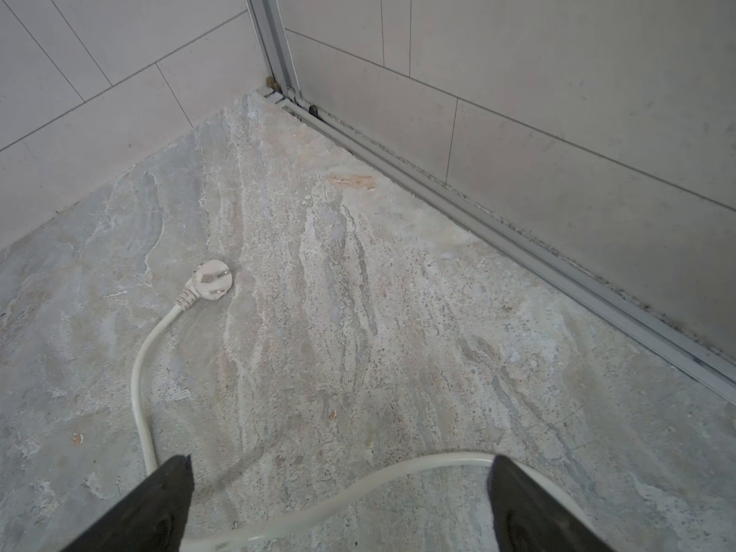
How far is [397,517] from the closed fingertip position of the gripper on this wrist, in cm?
11.3

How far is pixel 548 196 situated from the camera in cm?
28.7

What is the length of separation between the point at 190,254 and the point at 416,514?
0.28 metres

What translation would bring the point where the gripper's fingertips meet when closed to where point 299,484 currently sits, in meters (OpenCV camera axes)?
(-0.031, 0.066, 0.093)

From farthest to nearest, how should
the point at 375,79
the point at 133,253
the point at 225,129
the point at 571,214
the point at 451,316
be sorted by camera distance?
the point at 225,129 → the point at 375,79 → the point at 133,253 → the point at 571,214 → the point at 451,316

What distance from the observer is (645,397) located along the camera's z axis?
7.77 inches

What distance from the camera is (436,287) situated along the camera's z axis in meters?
0.25

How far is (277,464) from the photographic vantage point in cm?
19.0

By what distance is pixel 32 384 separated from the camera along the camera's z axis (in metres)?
0.24

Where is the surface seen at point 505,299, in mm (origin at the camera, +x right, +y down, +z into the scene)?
(98, 18, 238)

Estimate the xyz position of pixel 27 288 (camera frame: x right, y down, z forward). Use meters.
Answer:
(-0.375, 0.011, 0.298)

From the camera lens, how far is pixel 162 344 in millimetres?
245

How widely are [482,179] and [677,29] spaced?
15.4 centimetres

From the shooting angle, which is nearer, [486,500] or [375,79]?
[486,500]

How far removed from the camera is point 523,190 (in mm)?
302

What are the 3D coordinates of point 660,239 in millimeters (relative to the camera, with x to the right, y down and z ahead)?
(198, -22, 241)

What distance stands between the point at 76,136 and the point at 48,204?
0.313 feet

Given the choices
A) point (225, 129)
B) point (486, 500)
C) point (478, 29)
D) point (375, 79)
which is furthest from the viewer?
point (225, 129)

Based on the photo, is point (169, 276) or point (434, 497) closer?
point (434, 497)

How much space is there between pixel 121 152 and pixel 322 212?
13.03 inches

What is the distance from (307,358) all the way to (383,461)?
83mm

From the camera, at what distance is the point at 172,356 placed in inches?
9.40

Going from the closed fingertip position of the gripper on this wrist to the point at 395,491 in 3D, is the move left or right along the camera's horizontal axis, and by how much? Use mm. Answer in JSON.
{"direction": "right", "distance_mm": 28}

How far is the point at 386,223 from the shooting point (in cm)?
28.9

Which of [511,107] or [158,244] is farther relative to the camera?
[158,244]

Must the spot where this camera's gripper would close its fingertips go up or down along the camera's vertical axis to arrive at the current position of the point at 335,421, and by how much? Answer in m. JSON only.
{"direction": "down", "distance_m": 0.035}

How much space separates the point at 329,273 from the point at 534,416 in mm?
171
